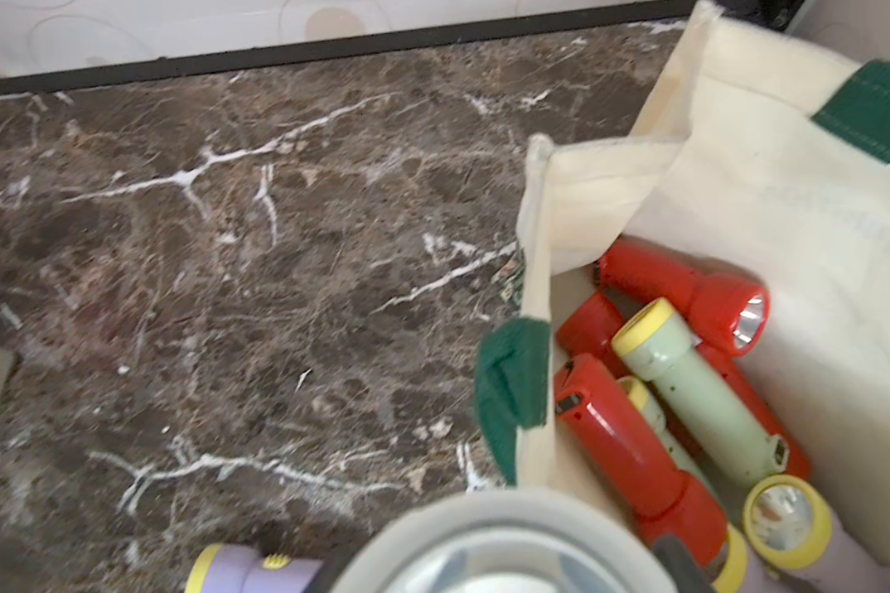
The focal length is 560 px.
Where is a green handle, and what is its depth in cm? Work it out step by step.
Position in the image: (515, 350)
Endpoints: (474, 398), (546, 402)
Apparent span = √((546 − 474)² + (402 − 398)²) = 72 px
True span ≈ 2.8 cm
Depth = focal length × true span / apparent span = 560 × 2.8 / 72 = 21.8 cm
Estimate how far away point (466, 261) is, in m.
0.444
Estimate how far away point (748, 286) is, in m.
0.343
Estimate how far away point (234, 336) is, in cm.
42.7
